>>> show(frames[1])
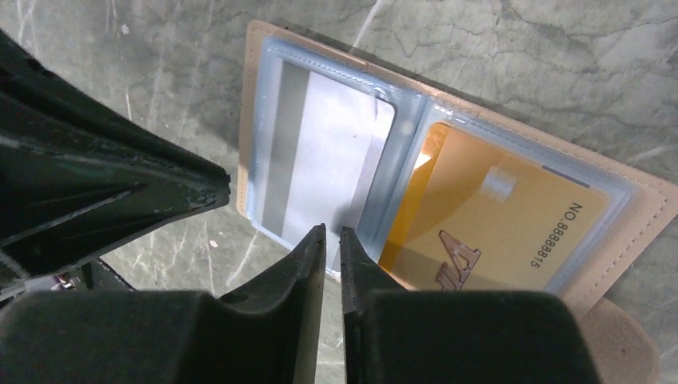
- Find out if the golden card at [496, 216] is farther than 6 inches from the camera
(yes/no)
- no
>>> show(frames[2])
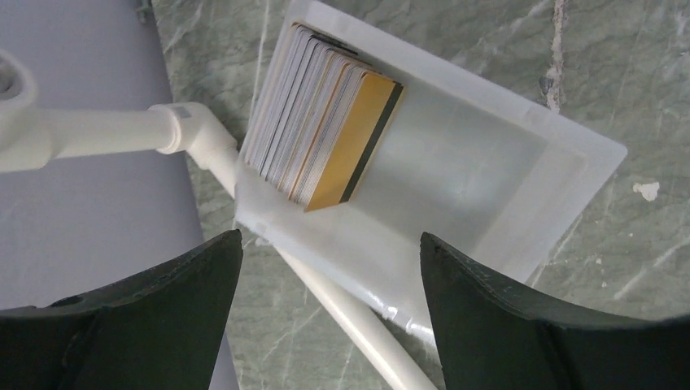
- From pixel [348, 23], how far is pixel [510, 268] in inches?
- Estimated: 5.1 inches.
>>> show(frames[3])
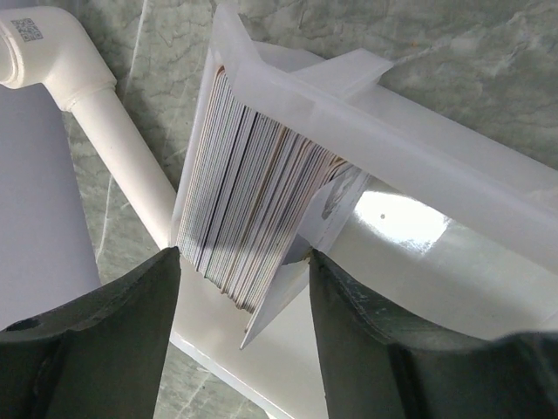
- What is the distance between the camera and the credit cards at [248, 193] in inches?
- Roughly 4.8 inches.
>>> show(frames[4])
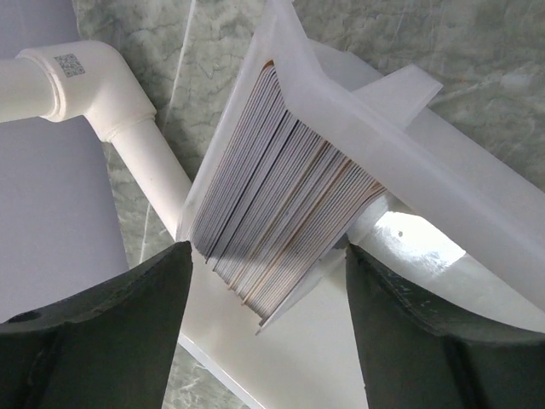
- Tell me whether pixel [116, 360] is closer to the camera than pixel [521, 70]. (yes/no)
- yes
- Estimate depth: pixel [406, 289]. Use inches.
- Approximately 3.7 inches.
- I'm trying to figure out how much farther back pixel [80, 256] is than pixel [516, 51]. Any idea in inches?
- Depth difference is 6.1 inches.
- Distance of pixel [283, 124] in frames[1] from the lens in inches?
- About 6.1 inches.
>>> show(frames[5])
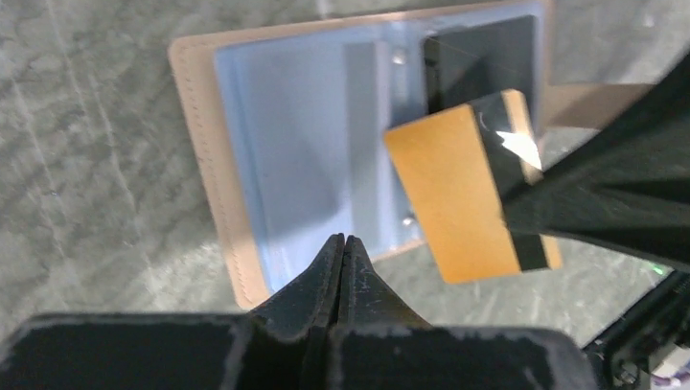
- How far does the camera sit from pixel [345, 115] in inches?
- The camera is 6.2 inches from pixel [345, 115].
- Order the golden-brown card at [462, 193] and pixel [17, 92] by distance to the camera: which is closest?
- It's pixel [17, 92].
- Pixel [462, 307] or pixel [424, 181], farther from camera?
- Looks like pixel [462, 307].
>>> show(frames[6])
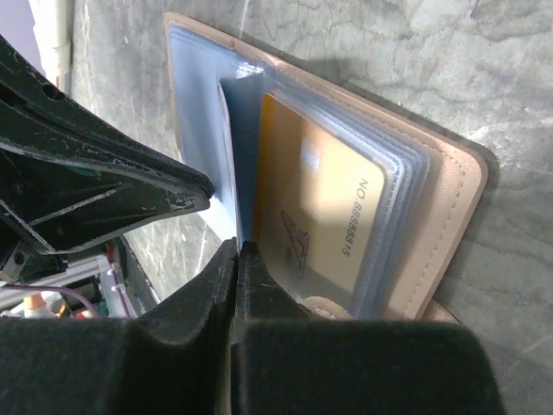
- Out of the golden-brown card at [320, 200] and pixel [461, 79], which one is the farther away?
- The golden-brown card at [320, 200].
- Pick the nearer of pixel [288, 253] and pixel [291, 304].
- Pixel [291, 304] is the nearer one.
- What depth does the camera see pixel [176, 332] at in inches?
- Looks like 2.7 inches.
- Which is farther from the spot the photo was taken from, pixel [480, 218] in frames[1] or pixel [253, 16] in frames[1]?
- Pixel [253, 16] in frames[1], I'd say.
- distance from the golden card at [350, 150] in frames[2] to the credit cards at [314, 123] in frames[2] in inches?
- It's about 1.1 inches.
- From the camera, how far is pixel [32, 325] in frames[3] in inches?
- Around 2.8 inches.
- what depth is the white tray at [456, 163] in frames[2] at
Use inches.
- About 8.9 inches from the camera.
